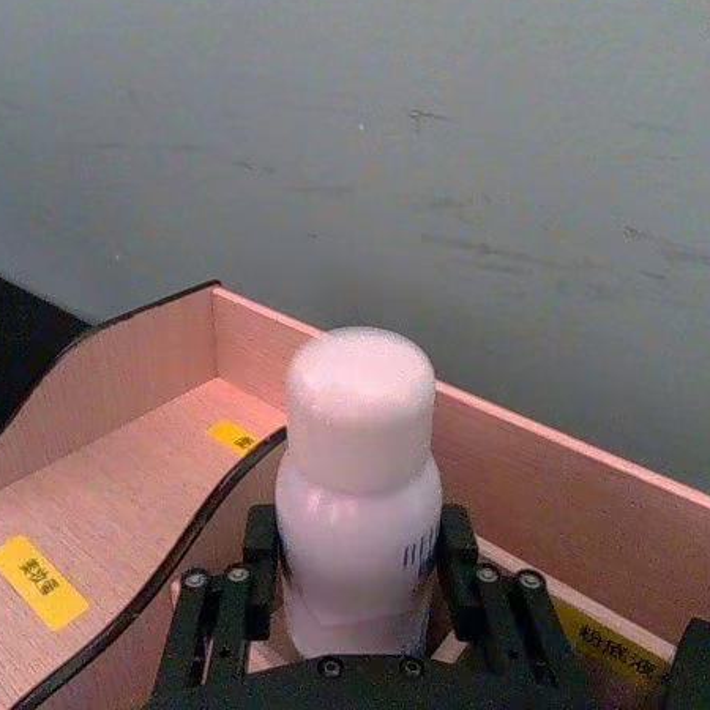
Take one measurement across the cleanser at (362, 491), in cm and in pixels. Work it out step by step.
Actual size: about 3.9 cm
Opposite edges: (275, 493), (440, 490)
Size in pixels = sqrt((440 - 275)^2 + (493 - 490)^2) = 165 px
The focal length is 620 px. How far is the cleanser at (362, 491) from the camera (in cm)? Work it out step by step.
Depth = focal length * actual size / size in pixels = 620 * 3.9 / 165 = 14.7 cm
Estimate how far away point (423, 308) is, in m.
0.34
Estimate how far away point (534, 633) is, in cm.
12.4
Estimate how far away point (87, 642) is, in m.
0.20
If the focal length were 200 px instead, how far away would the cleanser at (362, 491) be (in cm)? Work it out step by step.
Depth = focal length * actual size / size in pixels = 200 * 3.9 / 165 = 4.7 cm
